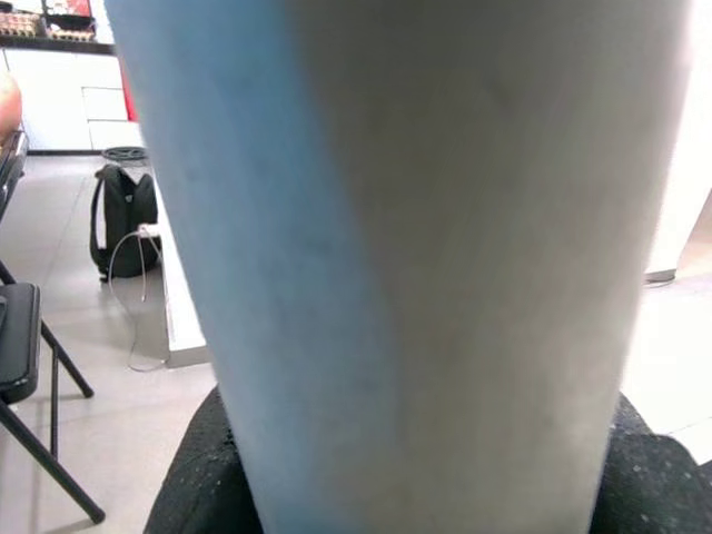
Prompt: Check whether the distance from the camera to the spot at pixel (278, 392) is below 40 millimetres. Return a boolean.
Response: False

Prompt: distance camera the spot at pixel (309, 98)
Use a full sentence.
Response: The spot at pixel (309, 98) appears at a camera distance of 42 millimetres.

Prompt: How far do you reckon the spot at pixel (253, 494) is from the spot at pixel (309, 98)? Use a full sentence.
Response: The vector from the spot at pixel (253, 494) to the spot at pixel (309, 98) has a length of 58 millimetres.

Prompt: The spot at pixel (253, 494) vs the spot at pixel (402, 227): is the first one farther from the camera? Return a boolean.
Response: True

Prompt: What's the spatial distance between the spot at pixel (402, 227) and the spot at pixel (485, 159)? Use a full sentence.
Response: The distance from the spot at pixel (402, 227) to the spot at pixel (485, 159) is 10 millimetres.

